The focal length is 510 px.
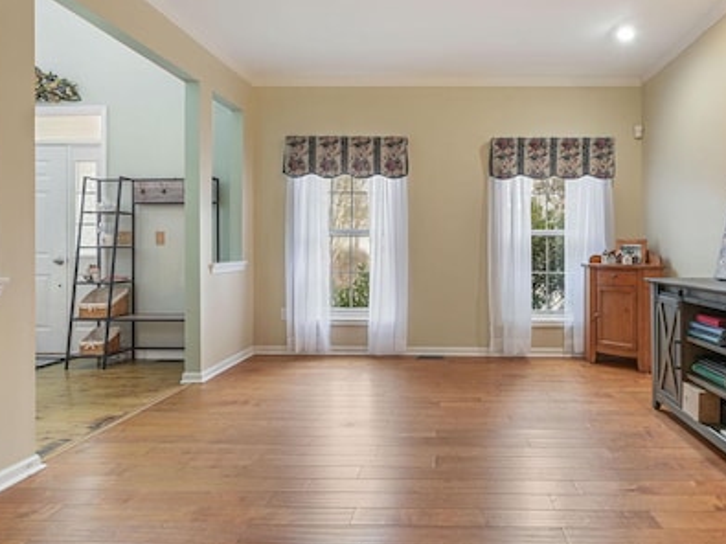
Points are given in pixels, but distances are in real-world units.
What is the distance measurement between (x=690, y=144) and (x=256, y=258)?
4.11 metres

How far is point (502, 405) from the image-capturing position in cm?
346

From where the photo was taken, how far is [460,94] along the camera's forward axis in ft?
16.1

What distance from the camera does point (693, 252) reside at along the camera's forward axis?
366 centimetres

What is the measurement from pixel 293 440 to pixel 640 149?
13.5 feet

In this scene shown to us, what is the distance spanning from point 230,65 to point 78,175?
1938 millimetres

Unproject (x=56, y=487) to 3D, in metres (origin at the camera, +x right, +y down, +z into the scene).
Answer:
(-1.34, 0.95, 2.59)

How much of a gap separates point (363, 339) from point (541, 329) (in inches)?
70.3

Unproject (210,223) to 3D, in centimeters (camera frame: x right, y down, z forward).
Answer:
(-124, -42, 452)

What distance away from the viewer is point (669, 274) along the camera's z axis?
4.10 meters

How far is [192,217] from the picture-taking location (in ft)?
14.3

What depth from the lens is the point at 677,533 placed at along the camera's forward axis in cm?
182

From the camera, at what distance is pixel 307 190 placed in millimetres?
5188

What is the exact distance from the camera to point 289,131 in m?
5.25

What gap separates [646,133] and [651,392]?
8.38ft

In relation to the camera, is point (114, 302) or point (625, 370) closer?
point (625, 370)

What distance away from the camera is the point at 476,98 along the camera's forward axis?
4.88m

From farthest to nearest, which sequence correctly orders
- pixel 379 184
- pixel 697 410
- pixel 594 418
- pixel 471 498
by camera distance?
pixel 379 184, pixel 594 418, pixel 697 410, pixel 471 498

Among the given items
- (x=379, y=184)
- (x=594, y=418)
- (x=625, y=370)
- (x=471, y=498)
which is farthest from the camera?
(x=379, y=184)

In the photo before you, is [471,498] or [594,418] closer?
[471,498]

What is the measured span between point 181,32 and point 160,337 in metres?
2.90

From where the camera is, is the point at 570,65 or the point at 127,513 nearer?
the point at 127,513

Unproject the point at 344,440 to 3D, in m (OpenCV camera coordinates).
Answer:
(-0.08, 0.94, 2.98)
